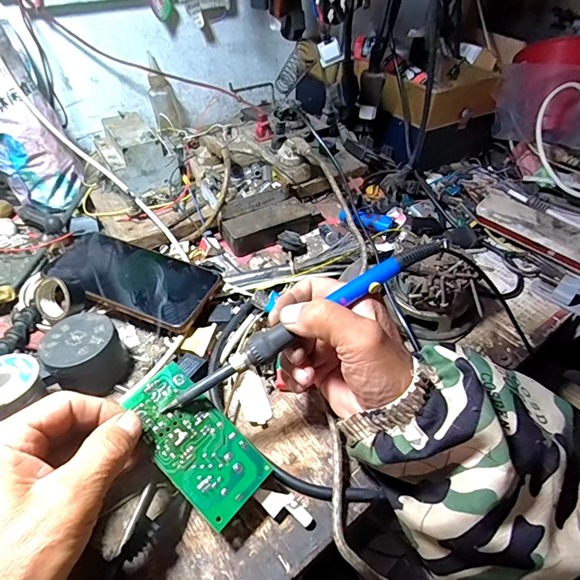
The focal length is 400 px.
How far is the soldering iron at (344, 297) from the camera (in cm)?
27.3
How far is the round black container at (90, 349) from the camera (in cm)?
34.2
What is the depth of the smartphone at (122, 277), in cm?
39.7
